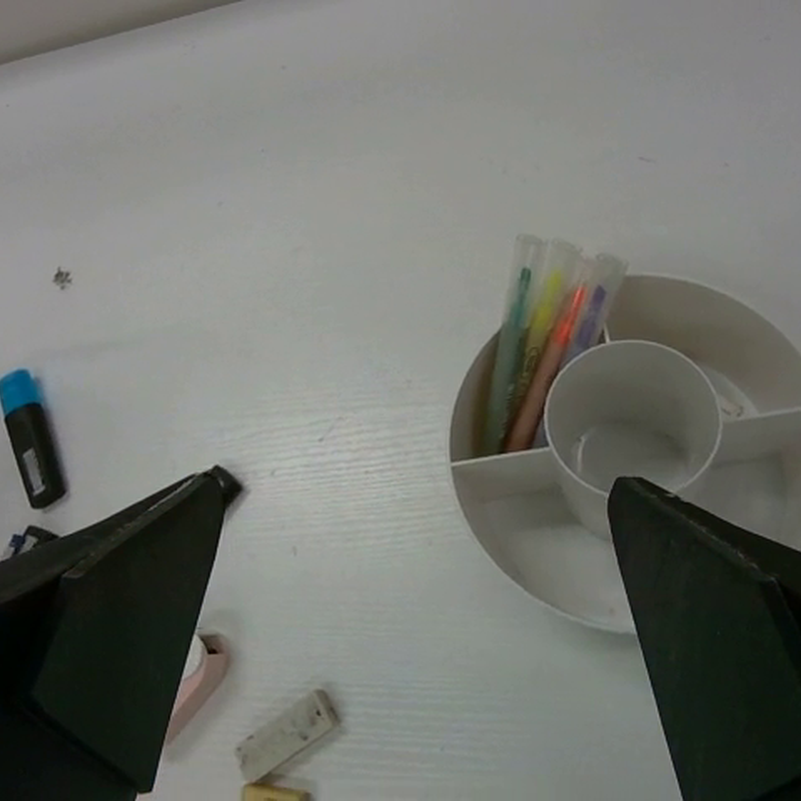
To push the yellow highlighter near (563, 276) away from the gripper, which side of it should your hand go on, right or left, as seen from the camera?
left
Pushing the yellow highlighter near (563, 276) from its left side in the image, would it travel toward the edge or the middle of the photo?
the edge
